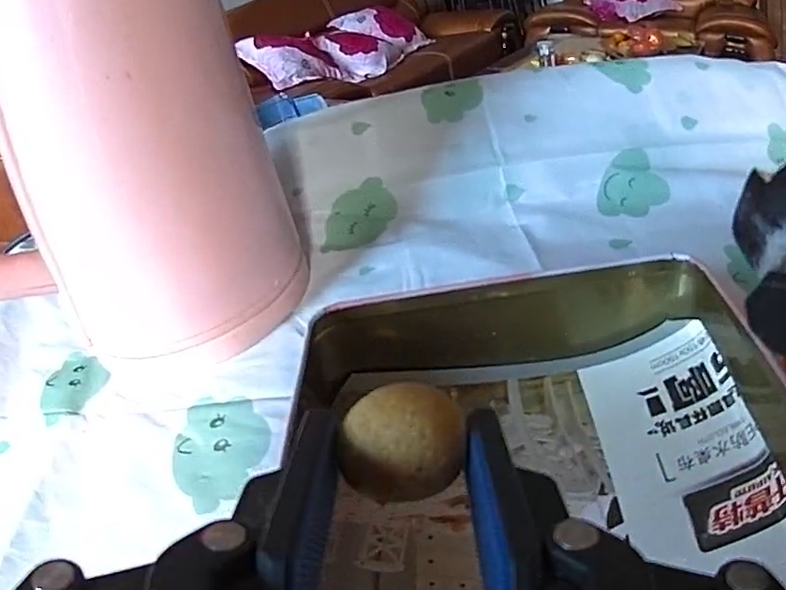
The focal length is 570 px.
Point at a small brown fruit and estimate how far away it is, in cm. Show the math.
Pixel: (401, 453)
Edge pixels: (337, 442), (464, 442)
Apparent size = 464 − 337 = 127 px
Physical size ≈ 2.5 cm
Depth = focal length × physical size ÷ apparent size = 570 × 2.5 ÷ 127 = 11.2 cm
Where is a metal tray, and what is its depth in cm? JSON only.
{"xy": [511, 312], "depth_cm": 21.5}
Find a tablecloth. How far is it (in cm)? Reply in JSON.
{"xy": [568, 167], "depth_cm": 36.0}
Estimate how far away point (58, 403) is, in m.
0.259
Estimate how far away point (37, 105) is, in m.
0.203
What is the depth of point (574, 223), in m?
0.327
